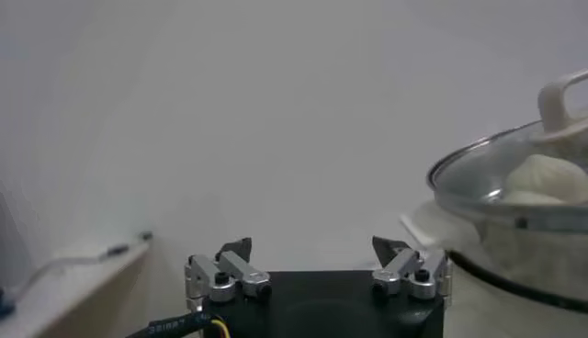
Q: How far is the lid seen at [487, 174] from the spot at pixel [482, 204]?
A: 183 mm.
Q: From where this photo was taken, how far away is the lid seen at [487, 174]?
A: 379 mm.
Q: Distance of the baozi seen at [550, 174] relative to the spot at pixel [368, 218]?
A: 337 mm.
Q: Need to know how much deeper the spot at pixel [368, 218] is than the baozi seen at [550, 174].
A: 302 mm.
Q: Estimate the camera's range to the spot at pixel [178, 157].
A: 611 mm.
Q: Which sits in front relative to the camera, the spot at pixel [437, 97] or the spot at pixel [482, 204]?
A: The spot at pixel [482, 204].
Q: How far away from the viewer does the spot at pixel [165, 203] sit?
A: 623 mm.
